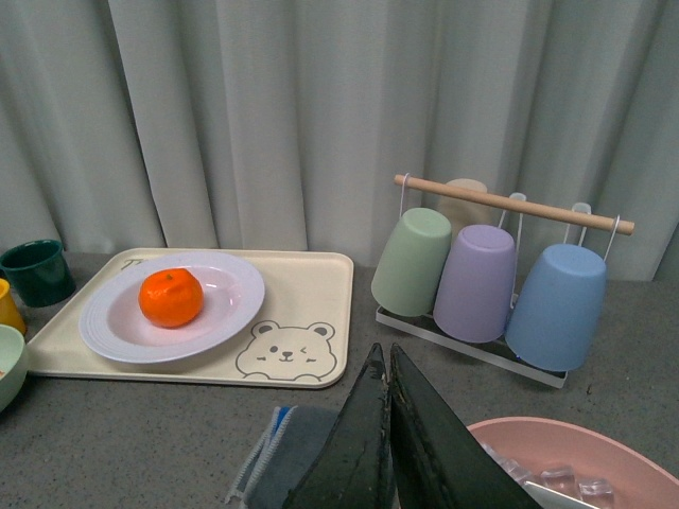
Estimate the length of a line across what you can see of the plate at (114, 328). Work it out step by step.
Actual span ≈ 22.0 cm
Endpoints: (81, 331), (263, 283)
Apparent span = √((263 − 81)² + (331 − 283)²) = 188 px
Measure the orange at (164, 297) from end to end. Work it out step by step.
Actual span ≈ 7.6 cm
Endpoints: (138, 297), (203, 297)
Apparent span = 203 − 138 = 65 px
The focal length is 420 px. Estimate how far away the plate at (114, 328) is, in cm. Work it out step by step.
Distance from the camera = focal length × actual span ÷ apparent span = 420 × 22.0 ÷ 188 = 49.1 cm
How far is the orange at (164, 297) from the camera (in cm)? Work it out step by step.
Distance from the camera = focal length × actual span ÷ apparent span = 420 × 7.6 ÷ 65 = 49.1 cm
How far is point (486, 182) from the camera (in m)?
0.585
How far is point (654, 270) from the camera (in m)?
0.626
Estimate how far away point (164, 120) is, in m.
0.553
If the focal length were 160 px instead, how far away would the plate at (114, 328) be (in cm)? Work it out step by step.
Distance from the camera = focal length × actual span ÷ apparent span = 160 × 22.0 ÷ 188 = 18.7 cm
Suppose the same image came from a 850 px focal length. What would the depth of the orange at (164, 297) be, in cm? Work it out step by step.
Distance from the camera = focal length × actual span ÷ apparent span = 850 × 7.6 ÷ 65 = 99.4 cm
